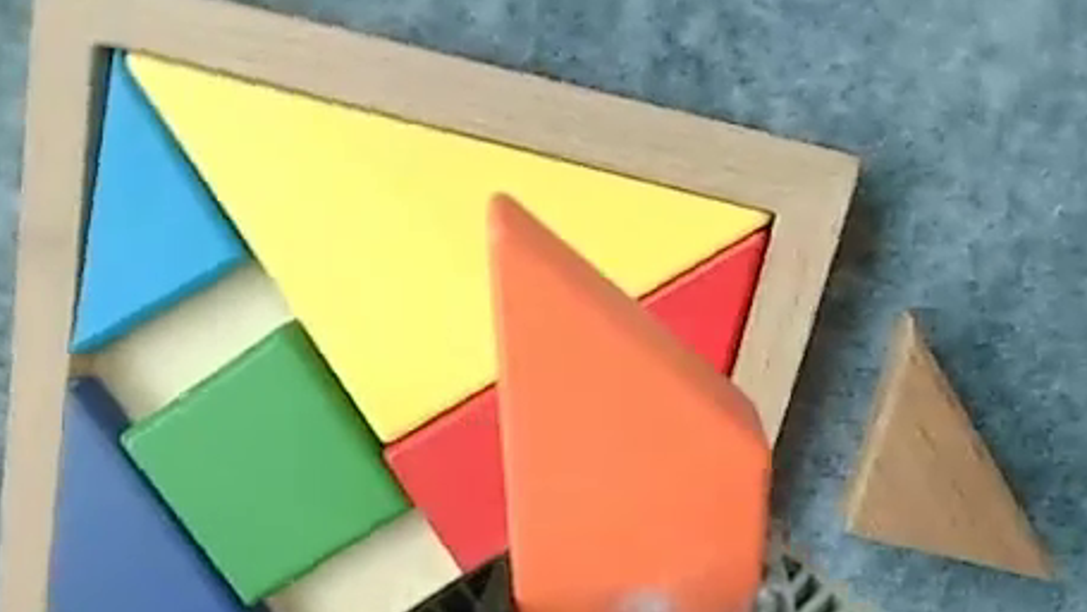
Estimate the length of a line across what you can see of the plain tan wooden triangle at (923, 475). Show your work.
Real size ≈ 2.4 cm
Edge pixels: (845, 518), (985, 441)
Size in pixels = sqrt((985 - 845)^2 + (518 - 441)^2) = 160 px
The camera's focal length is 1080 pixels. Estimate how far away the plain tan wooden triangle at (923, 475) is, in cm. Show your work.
Distance = focal length * real size / size in pixels = 1080 * 2.4 / 160 = 16.2 cm
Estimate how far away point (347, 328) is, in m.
0.165
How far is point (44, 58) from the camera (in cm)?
15.8
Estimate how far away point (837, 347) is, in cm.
16.7
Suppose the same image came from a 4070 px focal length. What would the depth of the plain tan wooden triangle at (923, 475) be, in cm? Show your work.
Distance = focal length * real size / size in pixels = 4070 * 2.4 / 160 = 61.0 cm
